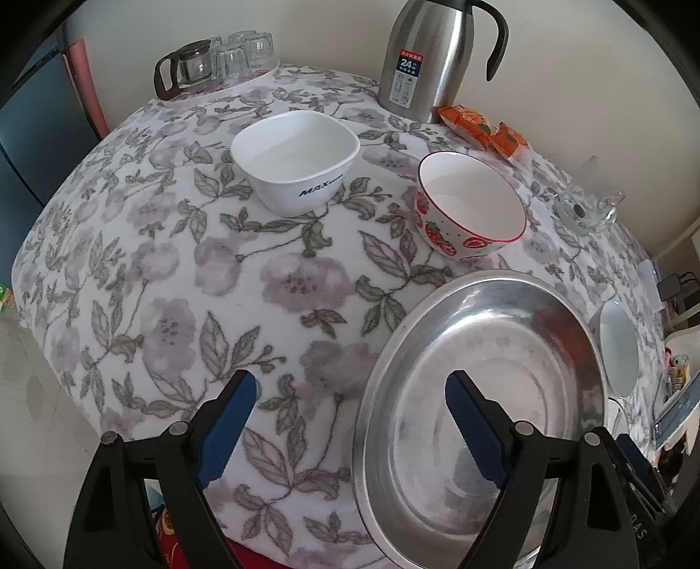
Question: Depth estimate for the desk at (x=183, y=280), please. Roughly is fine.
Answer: Approx. 212 mm

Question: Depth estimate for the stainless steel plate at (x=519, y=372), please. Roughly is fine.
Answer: Approx. 181 mm

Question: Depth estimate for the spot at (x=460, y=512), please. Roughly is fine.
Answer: Approx. 140 mm

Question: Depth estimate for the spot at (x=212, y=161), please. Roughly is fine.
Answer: Approx. 269 mm

